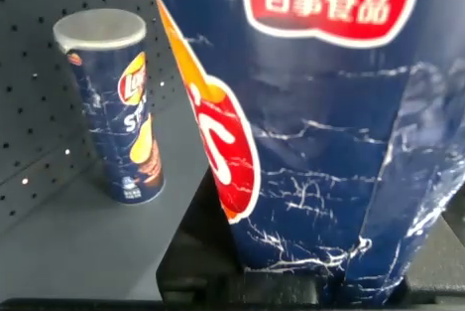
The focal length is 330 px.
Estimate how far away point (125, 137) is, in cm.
31.9
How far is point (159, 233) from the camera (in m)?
0.357
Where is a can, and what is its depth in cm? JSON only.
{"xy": [99, 34], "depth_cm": 26.6}
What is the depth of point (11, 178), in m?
0.317
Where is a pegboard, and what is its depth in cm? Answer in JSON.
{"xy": [24, 151], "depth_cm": 32.1}
